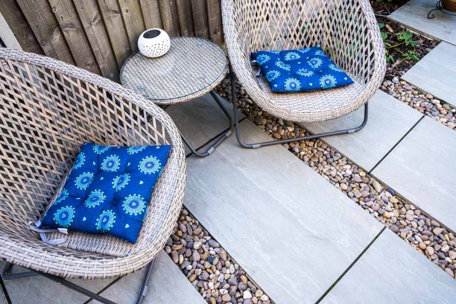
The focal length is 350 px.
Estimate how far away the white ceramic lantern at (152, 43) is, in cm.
187.4
